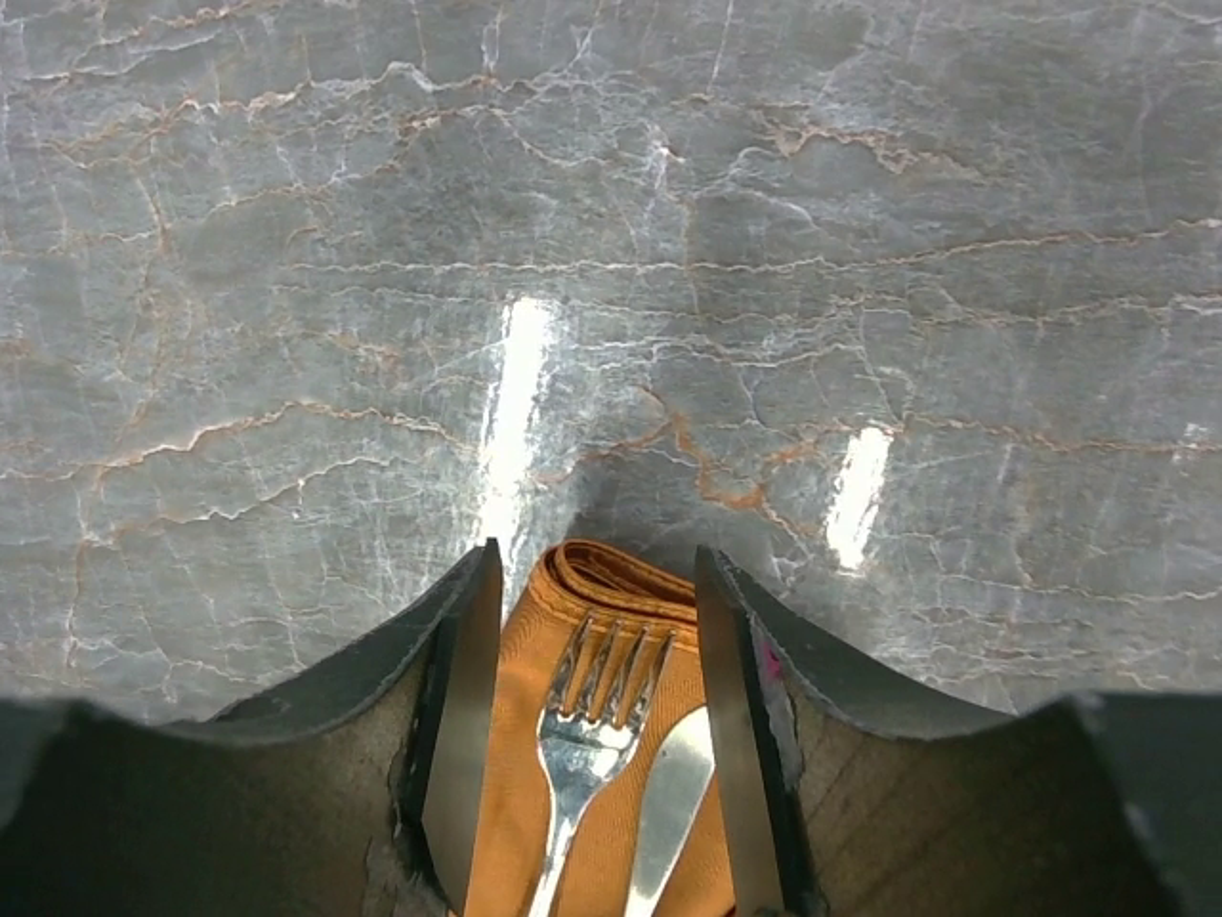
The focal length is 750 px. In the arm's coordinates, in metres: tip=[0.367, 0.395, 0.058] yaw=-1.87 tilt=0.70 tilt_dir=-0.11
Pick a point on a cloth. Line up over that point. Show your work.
Cloth: pixel (583, 577)
Spot straight below the gripper: (624, 514)
Error right in the image ≈ -0.008 m
Error up in the image ≈ -0.012 m
Image right, in the arm's axes = (cos(yaw), sin(yaw)) = (cos(-1.87), sin(-1.87)) = (-0.295, -0.956)
Image up, in the arm's axes = (-sin(yaw), cos(yaw)) = (0.956, -0.295)
Move = error right · image right + error up · image up = -0.008 · (-0.295, -0.956) + (-0.012) · (0.956, -0.295) = (-0.009, 0.011) m
New position = tip + move = (0.367, 0.395) + (-0.009, 0.011) = (0.358, 0.406) m
Distance to move = √((-0.009)² + 0.011²) = 0.014 m
Already lined up (within 0.02 m)? 0.014 < 0.02, so yes
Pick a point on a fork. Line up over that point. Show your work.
Fork: pixel (587, 746)
Spot straight below the gripper: (624, 514)
Error right in the image ≈ -0.007 m
Error up in the image ≈ -0.058 m
Image right, in the arm's axes = (cos(yaw), sin(yaw)) = (cos(-1.87), sin(-1.87)) = (-0.295, -0.956)
Image up, in the arm's axes = (-sin(yaw), cos(yaw)) = (0.956, -0.295)
Move = error right · image right + error up · image up = -0.007 · (-0.295, -0.956) + (-0.058) · (0.956, -0.295) = (-0.053, 0.024) m
New position = tip + move = (0.367, 0.395) + (-0.053, 0.024) = (0.314, 0.419) m
Distance to move = √((-0.053)² + 0.024²) = 0.058 m
Already lined up (within 0.02 m)? 0.058 ≥ 0.02, so no
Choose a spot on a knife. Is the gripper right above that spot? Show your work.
Knife: pixel (680, 772)
Spot straight below the gripper: (624, 514)
Error right in the image ≈ 0.016 m
Error up in the image ≈ -0.067 m
Image right, in the arm's axes = (cos(yaw), sin(yaw)) = (cos(-1.87), sin(-1.87)) = (-0.295, -0.956)
Image up, in the arm's axes = (-sin(yaw), cos(yaw)) = (0.956, -0.295)
Move = error right · image right + error up · image up = 0.016 · (-0.295, -0.956) + (-0.067) · (0.956, -0.295) = (-0.069, 0.004) m
New position = tip + move = (0.367, 0.395) + (-0.069, 0.004) = (0.298, 0.399) m
Distance to move = √((-0.069)² + 0.004²) = 0.069 m
Lined up (within 0.02 m)? 0.069 ≥ 0.02, so no
